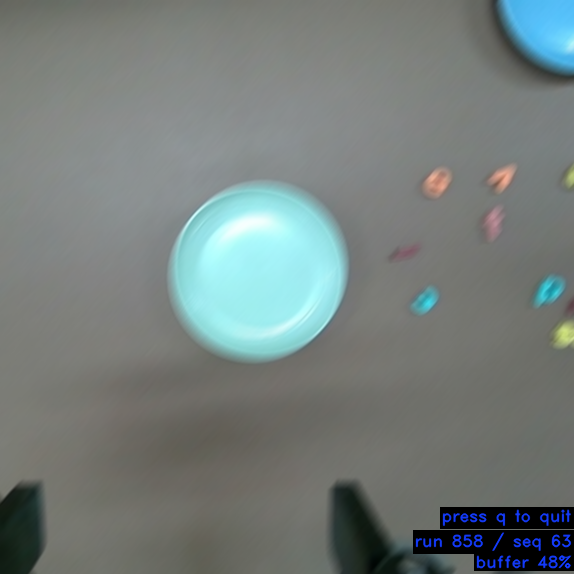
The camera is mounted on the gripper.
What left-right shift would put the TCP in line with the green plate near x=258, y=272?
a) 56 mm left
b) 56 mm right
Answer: b
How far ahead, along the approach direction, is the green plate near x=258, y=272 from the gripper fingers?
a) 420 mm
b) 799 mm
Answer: a
